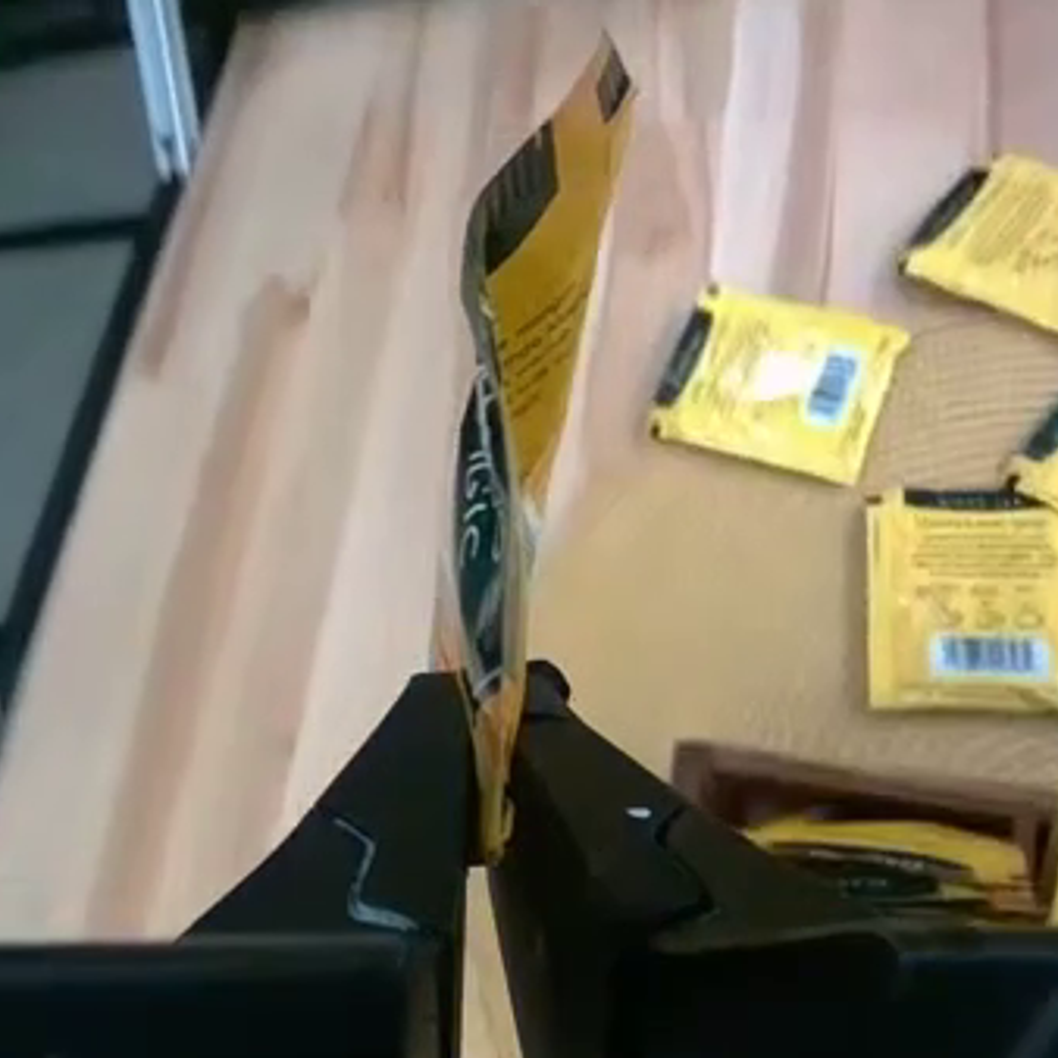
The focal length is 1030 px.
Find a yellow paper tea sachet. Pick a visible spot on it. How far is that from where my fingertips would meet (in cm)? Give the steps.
Where the fingertips would meet: at (490, 729), depth ≈ 10.9 cm
Yellow paper tea sachet: at (777, 380), depth ≈ 36.3 cm
Ahead = object depth - fingertip depth = 36.3 - 10.9 = 25.4 cm
Right of the fingertips ≈ 12.7 cm
Down from the fingertips ≈ -8.1 cm
Total distance = sqrt(ahead^2 + right^2 + down^2) = sqrt(25.4^2 + 12.7^2 + (-8.1)^2) = 29.5 cm
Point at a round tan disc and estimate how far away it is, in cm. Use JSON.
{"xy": [699, 577], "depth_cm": 35.2}
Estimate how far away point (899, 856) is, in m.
0.232
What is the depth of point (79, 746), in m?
0.419
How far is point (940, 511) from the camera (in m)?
0.328
